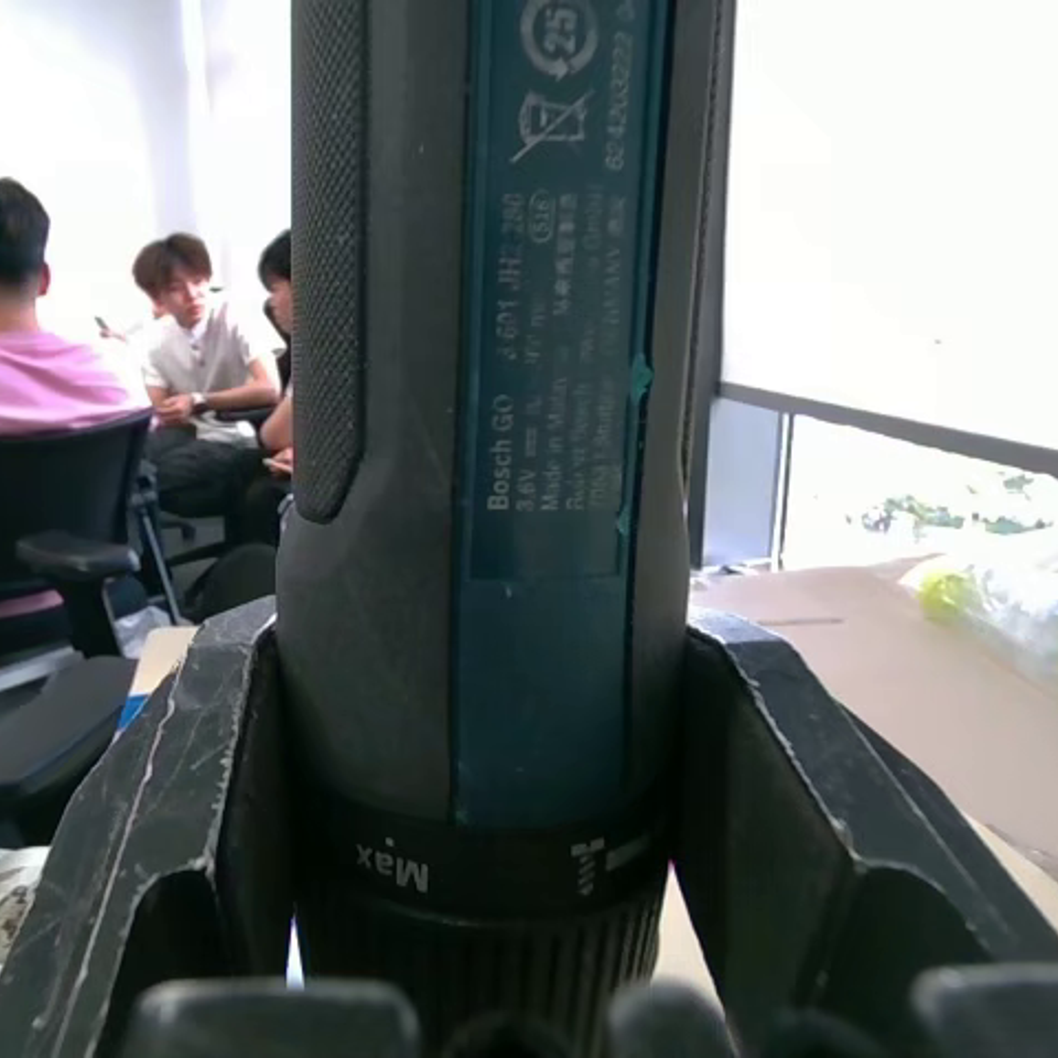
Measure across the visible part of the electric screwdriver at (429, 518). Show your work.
Real size: about 3.2 cm
Endpoints: (293, 515), (683, 526)
Apparent size = sqrt((683 - 293)^2 + (526 - 515)^2) = 390 px
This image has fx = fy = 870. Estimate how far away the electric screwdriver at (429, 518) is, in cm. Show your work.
Depth = focal length * real size / apparent size = 870 * 3.2 / 390 = 7.1 cm
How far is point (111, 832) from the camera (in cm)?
6.0
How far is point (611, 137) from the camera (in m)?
0.060
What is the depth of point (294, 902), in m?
0.079
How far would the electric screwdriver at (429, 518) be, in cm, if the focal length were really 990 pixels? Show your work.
Depth = focal length * real size / apparent size = 990 * 3.2 / 390 = 8.1 cm
